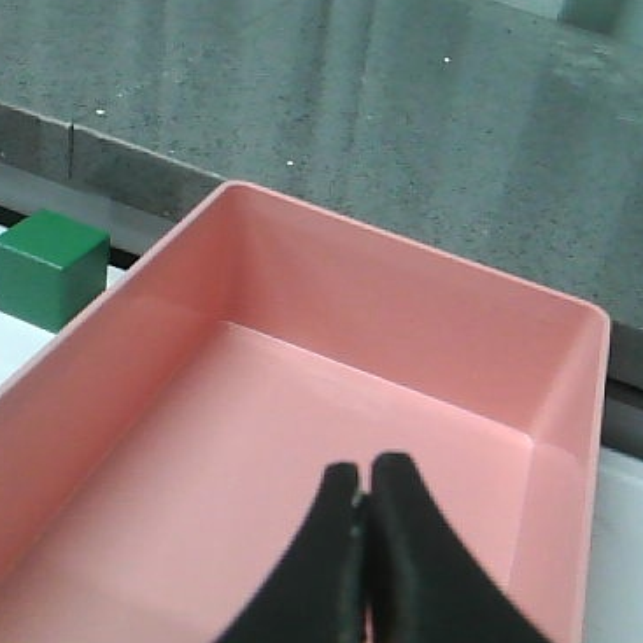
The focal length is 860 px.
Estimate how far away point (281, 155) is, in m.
0.578
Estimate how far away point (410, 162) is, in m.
0.621
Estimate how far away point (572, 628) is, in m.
0.316
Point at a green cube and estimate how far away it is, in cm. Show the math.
Position in the image: (49, 256)
Edge pixels: (26, 320), (65, 218)
Size in pixels = √((65 - 26)² + (320 - 218)²) = 109 px
Real size ≈ 6.6 cm
Depth = focal length × real size / size in pixels = 860 × 6.6 / 109 = 52.1 cm
